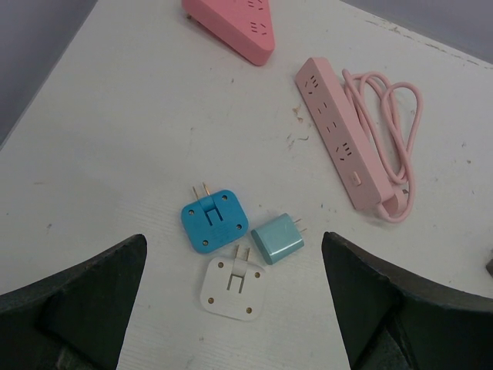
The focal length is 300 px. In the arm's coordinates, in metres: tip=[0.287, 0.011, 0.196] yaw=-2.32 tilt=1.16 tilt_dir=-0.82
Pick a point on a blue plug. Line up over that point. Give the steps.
Blue plug: at (214, 220)
Spot straight below the gripper: (212, 262)
Gap right in the image ≈ 0.001 m
Gap up in the image ≈ 0.043 m
Image right, in the arm's axes = (cos(yaw), sin(yaw)) = (cos(-2.32), sin(-2.32)) = (-0.681, -0.732)
Image up, in the arm's axes = (-sin(yaw), cos(yaw)) = (0.732, -0.681)
Move = gap right * image right + gap up * image up = 0.001 * (-0.681, -0.732) + 0.043 * (0.732, -0.681) = (0.031, -0.030) m
Goal = tip + move = (0.287, 0.011) + (0.031, -0.030) = (0.318, -0.019) m
Distance to move = sqrt(0.031^2 + (-0.030)^2) = 0.043 m
Already lined up (within 0.02 m)? 0.043 >= 0.02, so no
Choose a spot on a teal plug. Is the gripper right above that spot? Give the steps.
Teal plug: at (278, 238)
Spot straight below the gripper: (212, 262)
Gap right in the image ≈ 0.067 m
Gap up in the image ≈ 0.024 m
Image right, in the arm's axes = (cos(yaw), sin(yaw)) = (cos(-2.32), sin(-2.32)) = (-0.681, -0.732)
Image up, in the arm's axes = (-sin(yaw), cos(yaw)) = (0.732, -0.681)
Move = gap right * image right + gap up * image up = 0.067 * (-0.681, -0.732) + 0.024 * (0.732, -0.681) = (-0.028, -0.065) m
Goal = tip + move = (0.287, 0.011) + (-0.028, -0.065) = (0.259, -0.054) m
Distance to move = sqrt((-0.028)^2 + (-0.065)^2) = 0.071 m
Lined up (within 0.02 m)? 0.071 >= 0.02, so no
